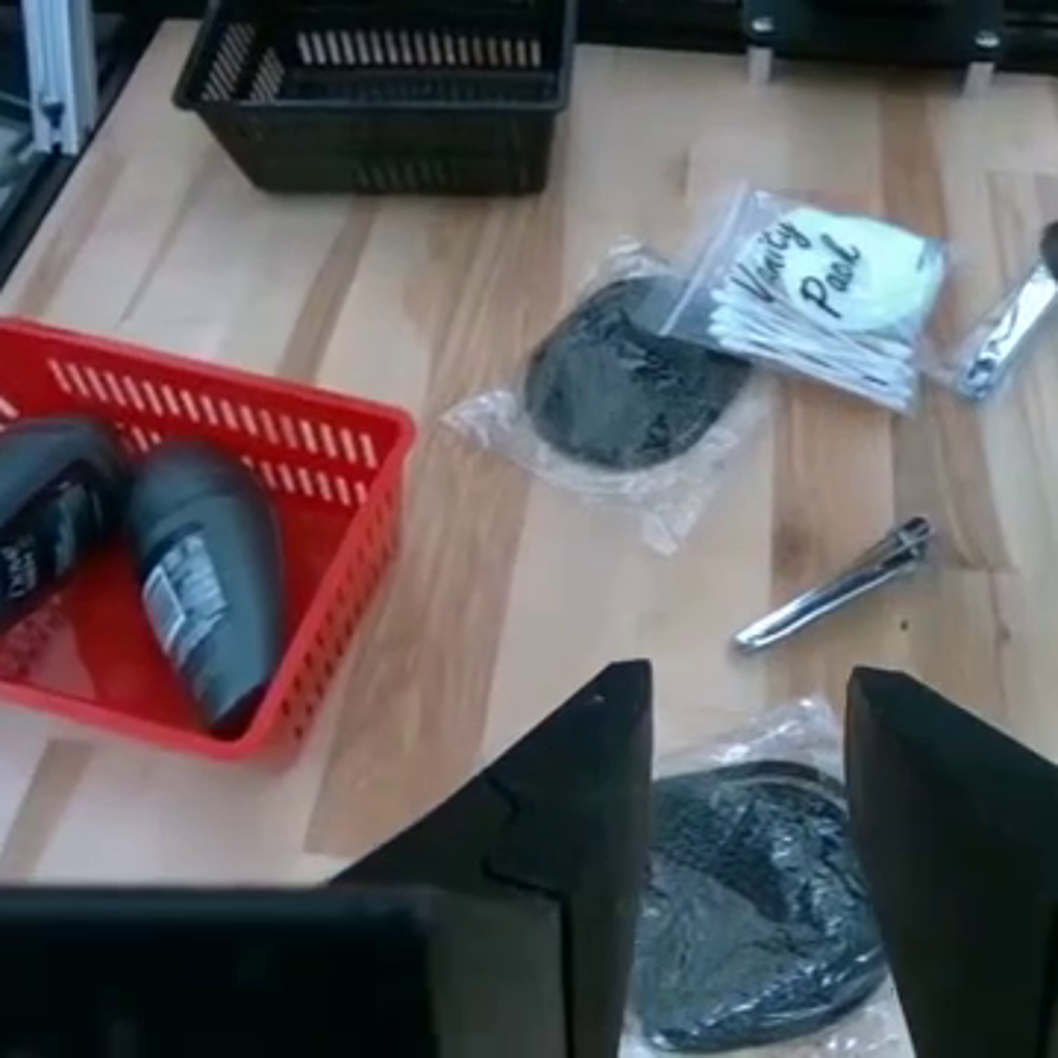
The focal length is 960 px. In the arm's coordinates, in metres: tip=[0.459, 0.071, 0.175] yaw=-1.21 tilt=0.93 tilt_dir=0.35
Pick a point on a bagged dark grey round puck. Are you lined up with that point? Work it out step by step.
Bagged dark grey round puck: at (730, 900)
Where the gripper would land if lowered straight down: (689, 958)
Offset right in the image: about 0.011 m
Offset up in the image: about 0.014 m
Image right, in the arm's axes = (cos(yaw), sin(yaw)) = (cos(-1.21), sin(-1.21)) = (0.353, -0.936)
Image up, in the arm's axes = (-sin(yaw), cos(yaw)) = (0.936, 0.353)
Move = offset right * image right + offset up * image up = 0.011 * (0.353, -0.936) + 0.014 * (0.936, 0.353) = (0.017, -0.005) m
Goal = tip + move = (0.459, 0.071) + (0.017, -0.005) = (0.476, 0.066) m
Distance to move = sqrt(0.017^2 + (-0.005)^2) = 0.018 m
Lined up (within 0.02 m)? 0.018 < 0.02, so yes
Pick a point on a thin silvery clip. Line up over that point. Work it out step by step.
Thin silvery clip: at (836, 583)
Where the gripper would land if lowered straight down: (689, 958)
Offset right in the image: about 0.051 m
Offset up in the image: about 0.114 m
Image right, in the arm's axes = (cos(yaw), sin(yaw)) = (cos(-1.21), sin(-1.21)) = (0.353, -0.936)
Image up, in the arm's axes = (-sin(yaw), cos(yaw)) = (0.936, 0.353)
Move = offset right * image right + offset up * image up = 0.051 * (0.353, -0.936) + 0.114 * (0.936, 0.353) = (0.125, -0.007) m
Goal = tip + move = (0.459, 0.071) + (0.125, -0.007) = (0.584, 0.064) m
Distance to move = sqrt(0.125^2 + (-0.007)^2) = 0.125 m
Lined up before moving (within 0.02 m)? 0.125 >= 0.02, so no
